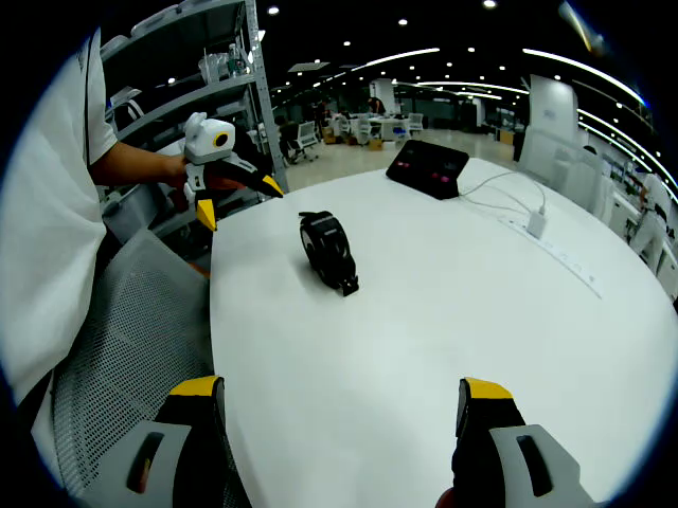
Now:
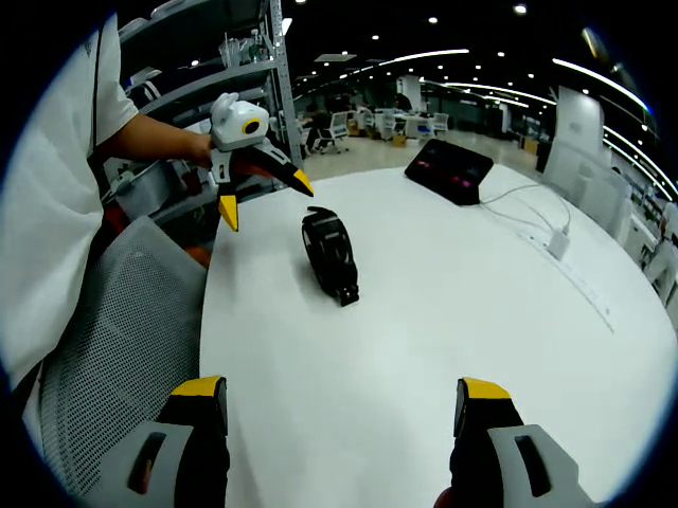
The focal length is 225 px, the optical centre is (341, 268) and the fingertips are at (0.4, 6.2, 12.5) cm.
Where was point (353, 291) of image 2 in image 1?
[353, 281]
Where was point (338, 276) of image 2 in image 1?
[337, 270]
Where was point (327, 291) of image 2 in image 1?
[329, 284]
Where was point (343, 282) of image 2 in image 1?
[343, 274]
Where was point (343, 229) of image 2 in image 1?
[340, 226]
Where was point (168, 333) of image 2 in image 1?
[176, 341]
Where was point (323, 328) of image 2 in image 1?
[324, 322]
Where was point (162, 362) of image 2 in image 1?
[172, 369]
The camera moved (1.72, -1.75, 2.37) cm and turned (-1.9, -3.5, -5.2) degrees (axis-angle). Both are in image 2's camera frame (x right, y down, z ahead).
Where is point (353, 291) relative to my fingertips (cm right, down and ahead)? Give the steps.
Match in image 1: (353, 281)
Lens distortion: small
Corrected for the turn = (353, 281) rotated by (1.9, 3.5, 5.2) degrees = (366, 275)
Parallax in y = 275 − 291 = -16 px
Pixels from centre = 275 − 268 = 7 px
Depth = (focal length × move down − pixels from centre × move ahead) / parallax = (225 × (-1.75) − 7 × 2.37) / (-16) = (-393.75 − 16.59) / (-16) = -410.34 / (-16) = 25.6 cm
Right of the camera = (x − centre x) × depth / focal length = (353 − 341) × 25.6 / 225 = 1.4 cm
Down from the camera = (y − centre y) × depth / focal length = (291 − 268) × 25.6 / 225 = 2.6 cm
Offset = (right, down, depth) − fingertips = (1.4, 2.6, 25.6) − (0.4, 6.2, 12.5) = (1.0, -3.6, 13.1) cm
Between the fingers? no
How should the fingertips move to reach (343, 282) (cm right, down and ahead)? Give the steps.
Match in image 1: (343, 274)
Lens distortion: small
Corrected for the turn = (343, 274) rotated by (1.9, 3.5, 5.2) degrees = (357, 267)
Parallax in y = 267 − 282 = -15 px
Pixels from centre = 267 − 268 = -1 px
Depth = (focal length × move down − pixels from centre × move ahead) / parallax = (225 × (-1.75) − (-1) × 2.37) / (-15) = (-393.75 − (-2.37)) / (-15) = -391.38 / (-15) = 26.1 cm
Right of the camera = (x − centre x) × depth / focal length = (343 − 341) × 26.1 / 225 = 0.2 cm
Down from the camera = (y − centre y) × depth / focal length = (282 − 268) × 26.1 / 225 = 1.6 cm
Offset = (right, down, depth) − fingertips = (0.2, 1.6, 26.1) − (0.4, 6.2, 12.5) = (-0.2, -4.6, 13.6) cm
Between the fingers? no
